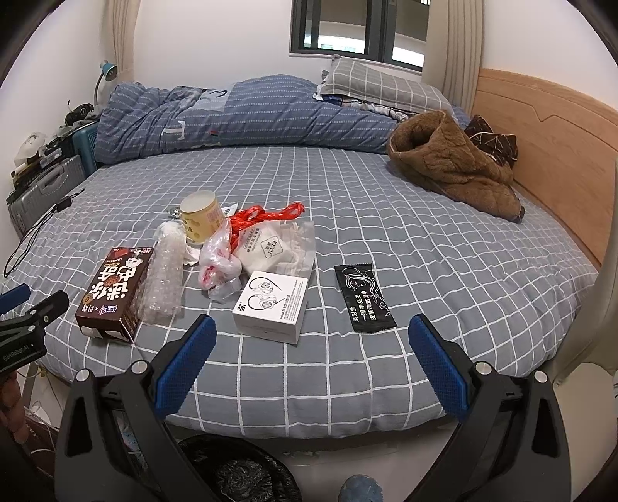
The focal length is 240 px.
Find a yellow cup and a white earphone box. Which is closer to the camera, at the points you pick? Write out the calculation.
Yellow cup: pixel (202, 216), depth ≈ 34.4 cm
White earphone box: pixel (269, 309), depth ≈ 23.8 cm
Comparison: 23.8 < 34.4
Closer: white earphone box
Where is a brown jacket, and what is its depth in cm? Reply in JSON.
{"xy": [434, 154], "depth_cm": 56.9}
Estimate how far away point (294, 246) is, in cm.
31.9
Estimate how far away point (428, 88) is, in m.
0.903
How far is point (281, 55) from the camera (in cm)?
93.4
